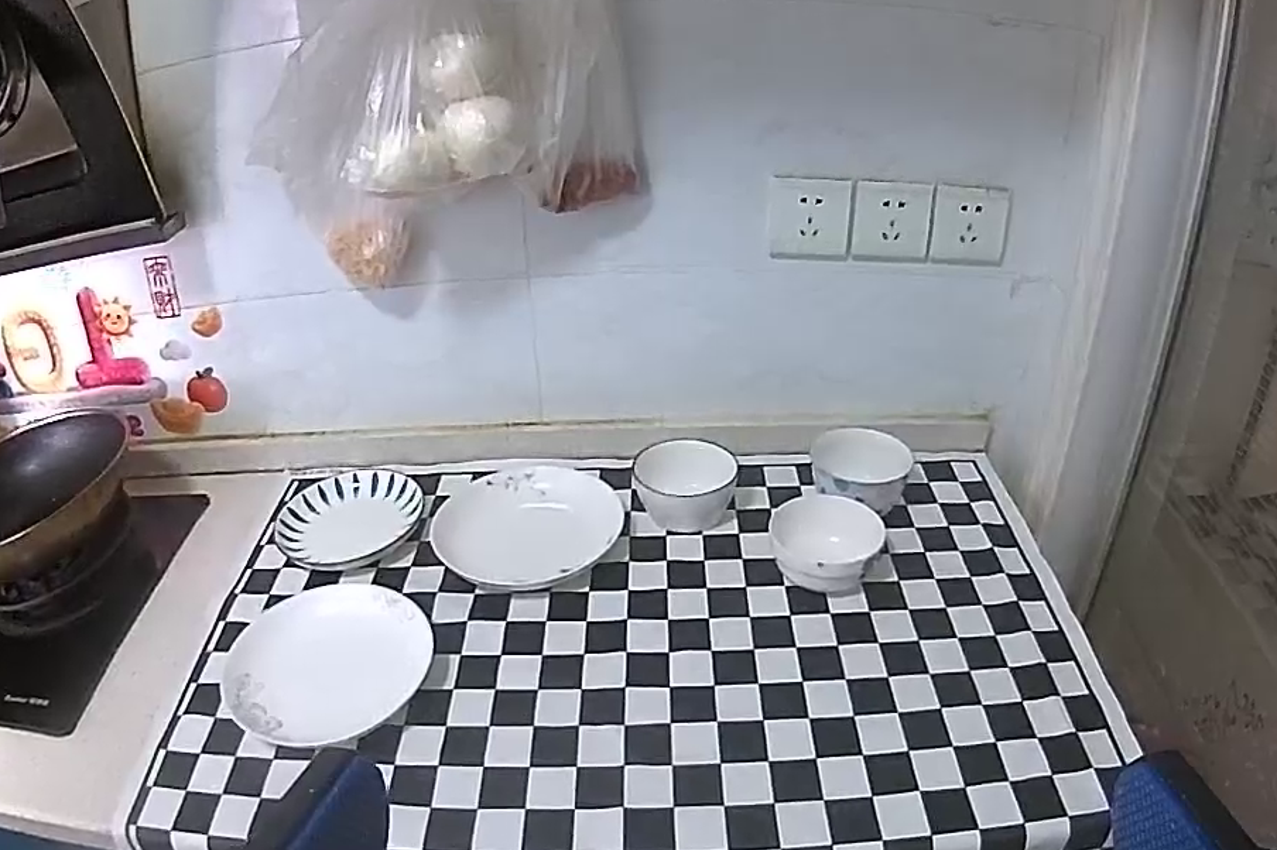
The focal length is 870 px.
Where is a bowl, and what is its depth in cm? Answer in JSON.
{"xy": [822, 537], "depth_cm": 88.6}
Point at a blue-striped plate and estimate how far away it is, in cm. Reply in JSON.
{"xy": [335, 524], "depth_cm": 92.0}
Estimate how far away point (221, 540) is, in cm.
88.6
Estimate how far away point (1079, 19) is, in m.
0.78
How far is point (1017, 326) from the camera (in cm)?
100.0
